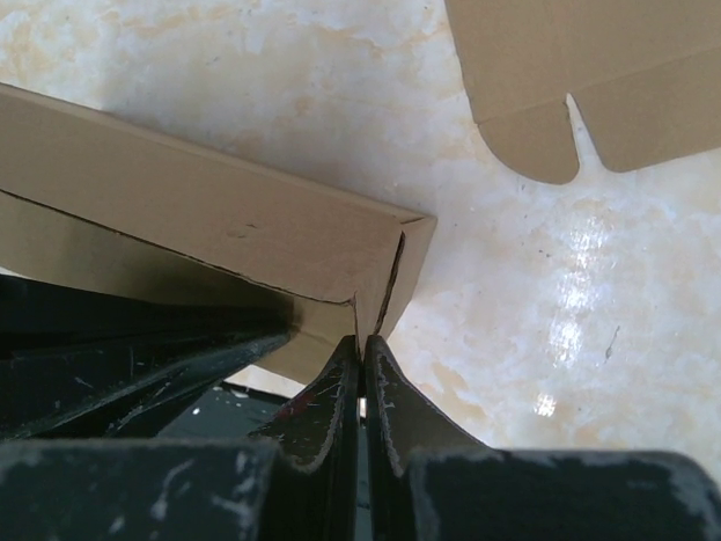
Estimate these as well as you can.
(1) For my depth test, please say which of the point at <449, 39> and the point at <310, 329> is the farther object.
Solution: The point at <449, 39>.
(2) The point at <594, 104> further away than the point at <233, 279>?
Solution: Yes.
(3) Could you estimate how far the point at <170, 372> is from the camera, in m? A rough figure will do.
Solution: 0.14 m.
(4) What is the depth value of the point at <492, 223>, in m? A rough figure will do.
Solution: 0.33 m.
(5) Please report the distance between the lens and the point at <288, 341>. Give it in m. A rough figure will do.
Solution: 0.17 m.
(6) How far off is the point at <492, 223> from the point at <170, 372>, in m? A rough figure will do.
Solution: 0.24 m.
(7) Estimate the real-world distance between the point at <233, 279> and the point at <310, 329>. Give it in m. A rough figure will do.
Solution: 0.03 m.
